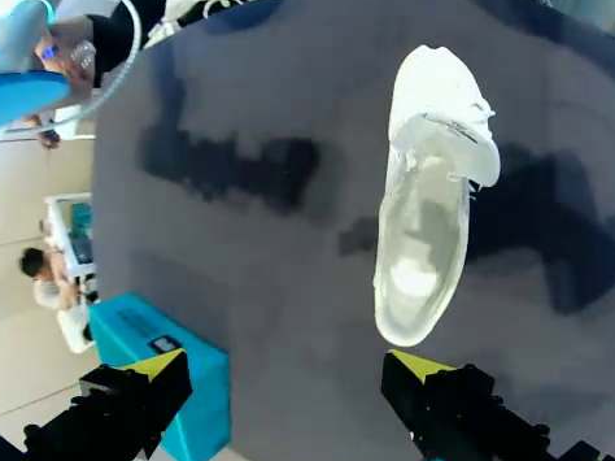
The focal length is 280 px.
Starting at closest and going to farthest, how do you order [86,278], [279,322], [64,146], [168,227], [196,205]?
1. [279,322]
2. [196,205]
3. [168,227]
4. [86,278]
5. [64,146]

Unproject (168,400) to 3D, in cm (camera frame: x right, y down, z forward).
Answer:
(-4.7, 5.8, 7.2)

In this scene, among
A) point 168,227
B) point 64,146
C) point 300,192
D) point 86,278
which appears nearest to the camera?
point 300,192

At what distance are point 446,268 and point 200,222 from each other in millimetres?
382

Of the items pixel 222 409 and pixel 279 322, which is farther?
pixel 222 409

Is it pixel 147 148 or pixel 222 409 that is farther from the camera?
pixel 147 148

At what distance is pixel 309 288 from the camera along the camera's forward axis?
1.188ft

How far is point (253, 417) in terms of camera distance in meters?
0.452

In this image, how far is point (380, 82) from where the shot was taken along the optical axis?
0.287 metres

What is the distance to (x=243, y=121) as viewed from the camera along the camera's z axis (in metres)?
0.381

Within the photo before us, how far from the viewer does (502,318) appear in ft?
0.816

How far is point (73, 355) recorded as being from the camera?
1534 millimetres

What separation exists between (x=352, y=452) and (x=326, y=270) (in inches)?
13.10

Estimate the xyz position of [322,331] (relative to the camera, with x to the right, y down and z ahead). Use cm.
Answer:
(2.2, 13.9, 36.0)

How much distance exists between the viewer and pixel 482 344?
26.1 cm

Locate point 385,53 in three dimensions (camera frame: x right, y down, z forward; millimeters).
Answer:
(99, -217, 277)

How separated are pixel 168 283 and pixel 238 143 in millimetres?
330

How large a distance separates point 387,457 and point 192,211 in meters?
0.546

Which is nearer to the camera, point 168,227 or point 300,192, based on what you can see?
point 300,192

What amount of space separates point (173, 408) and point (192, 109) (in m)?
0.479

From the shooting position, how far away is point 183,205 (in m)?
0.461

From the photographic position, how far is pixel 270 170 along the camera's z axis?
0.369 m

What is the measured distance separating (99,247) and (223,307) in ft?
1.910
